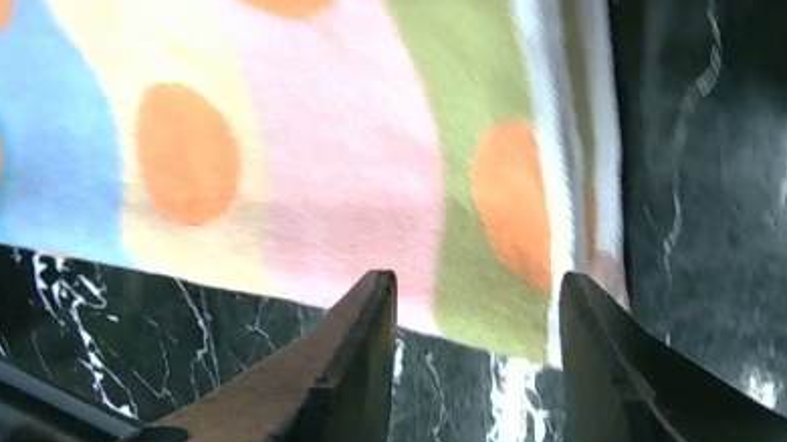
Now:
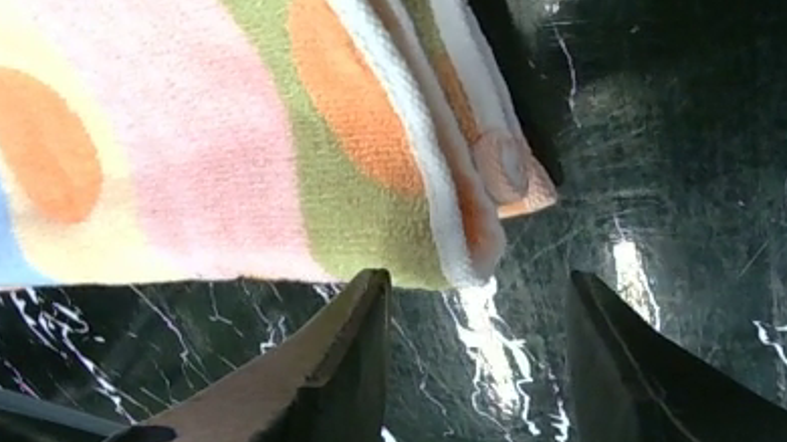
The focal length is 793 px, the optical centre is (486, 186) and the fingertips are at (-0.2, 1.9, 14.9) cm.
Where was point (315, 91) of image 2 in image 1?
[479, 189]
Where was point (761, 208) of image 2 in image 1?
[785, 356]
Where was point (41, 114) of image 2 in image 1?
[198, 130]
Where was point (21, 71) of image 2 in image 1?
[198, 94]
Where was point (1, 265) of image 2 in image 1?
[90, 241]
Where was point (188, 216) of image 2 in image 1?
[316, 251]
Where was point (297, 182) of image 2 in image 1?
[437, 252]
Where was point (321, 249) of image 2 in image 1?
[445, 310]
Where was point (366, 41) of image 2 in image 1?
[550, 170]
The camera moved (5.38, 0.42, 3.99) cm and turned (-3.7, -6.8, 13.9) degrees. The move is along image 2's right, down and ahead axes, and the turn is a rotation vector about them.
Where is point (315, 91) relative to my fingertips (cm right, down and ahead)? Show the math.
Match in image 1: (479, 189)
Lens distortion: small
Without the rotation = (479, 189) rotated by (3.7, 6.8, -13.9) degrees = (567, 128)
Parallax in x = 567 - 315 = 252 px
Pixels from centre = 567 - 486 = 81 px
Depth = (focal length * move right - pixels from centre * move ahead) / parallax = (793 * 5.38 - 81 * 3.99) / 252 = (4266.34 - 323.19) / 252 = 3943.15 / 252 = 15.6 cm
Right of the camera = (x - centre x) * depth / focal length = (315 - 486) * 15.6 / 793 = -3.4 cm
Down from the camera = (y - centre y) * depth / focal length = (91 - 186) * 15.6 / 793 = -1.9 cm
Offset = (right, down, depth) - fingertips = (-3.4, -1.9, 15.6) - (-0.2, 1.9, 14.9) = (-3.2, -3.8, 0.7) cm
Between the fingers? no
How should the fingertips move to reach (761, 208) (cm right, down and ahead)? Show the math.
Match in image 1: (785, 356)
Lens distortion: small
Without the rotation = (785, 356) rotated by (3.7, 6.8, -13.9) degrees = (922, 220)
Parallax in x = 922 - 761 = 161 px
Pixels from centre = 922 - 486 = 436 px
Depth = (focal length * move right - pixels from centre * move ahead) / parallax = (793 * 5.38 - 436 * 3.99) / 161 = (4266.34 - 1739.64) / 161 = 2526.7 / 161 = 15.7 cm
Right of the camera = (x - centre x) * depth / focal length = (761 - 486) * 15.7 / 793 = 5.4 cm
Down from the camera = (y - centre y) * depth / focal length = (208 - 186) * 15.7 / 793 = 0.4 cm
Offset = (right, down, depth) - fingertips = (5.4, 0.4, 15.7) - (-0.2, 1.9, 14.9) = (5.6, -1.5, 0.8) cm
Between the fingers? no
